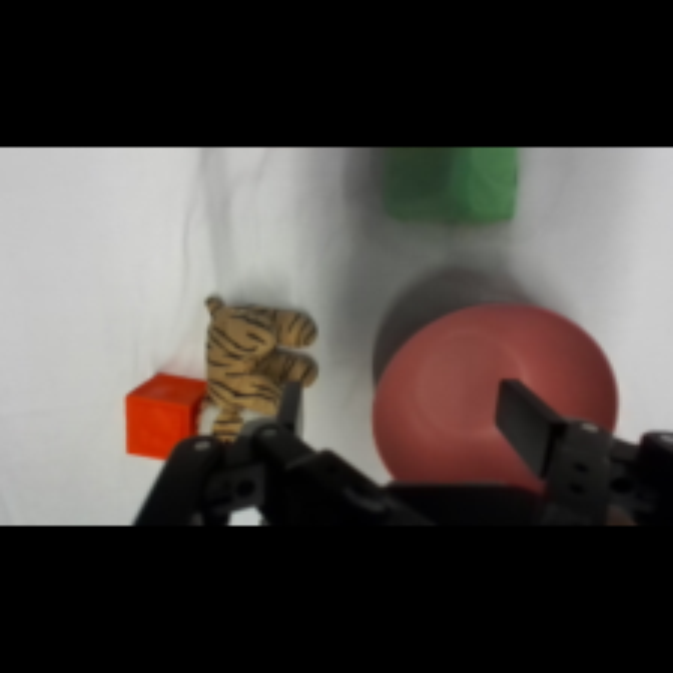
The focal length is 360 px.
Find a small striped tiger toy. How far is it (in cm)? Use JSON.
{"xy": [247, 365], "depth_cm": 28.1}
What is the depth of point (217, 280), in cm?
32.4
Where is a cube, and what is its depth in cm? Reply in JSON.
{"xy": [163, 413], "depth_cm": 30.9}
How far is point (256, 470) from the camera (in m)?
0.101
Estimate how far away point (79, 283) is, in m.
0.335
